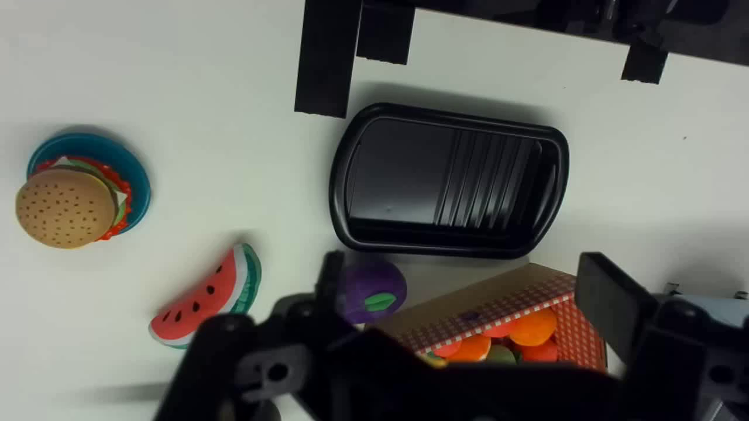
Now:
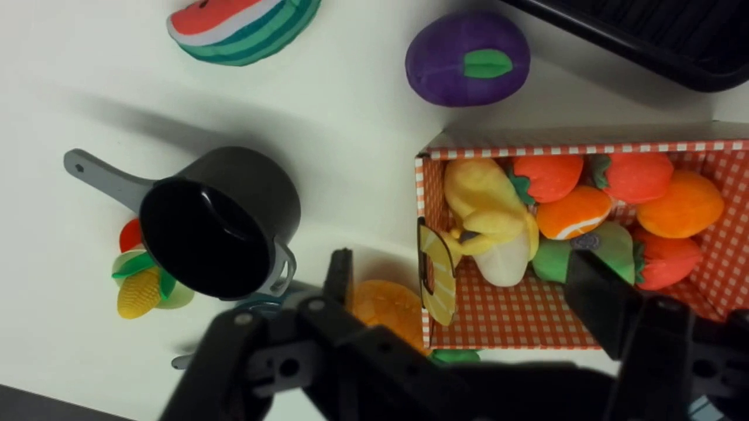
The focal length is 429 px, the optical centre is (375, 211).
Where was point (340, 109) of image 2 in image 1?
hidden
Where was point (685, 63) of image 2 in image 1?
[497, 248]
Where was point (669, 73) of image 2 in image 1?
[490, 256]
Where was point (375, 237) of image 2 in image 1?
hidden
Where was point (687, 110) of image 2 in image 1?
[512, 262]
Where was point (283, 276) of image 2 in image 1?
out of view
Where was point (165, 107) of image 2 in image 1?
[155, 378]
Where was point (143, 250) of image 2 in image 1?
out of view
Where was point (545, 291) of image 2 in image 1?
hidden
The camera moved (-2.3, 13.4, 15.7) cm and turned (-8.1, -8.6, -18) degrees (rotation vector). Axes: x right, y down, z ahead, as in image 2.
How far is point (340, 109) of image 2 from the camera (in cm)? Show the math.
Match in image 1: hidden, so can't triangulate
Estimated depth: about 36.4 cm
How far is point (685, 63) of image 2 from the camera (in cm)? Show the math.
Match in image 1: (497, 248)
Lens distortion: small
With the camera's turn undone = (497, 248) rotated by (8.1, 8.6, 18) degrees = (559, 236)
Disparity in y = 236 - 63 = 173 px
Pixels from centre = 236 - 211 = 25 px
Depth = (focal length * move down - pixels from centre * move ahead) / disparity = (429 * 13.4 - 25 * 15.7) / 173 = (5748.6 - 392.5) / 173 = 5356.1 / 173 = 31.0 cm
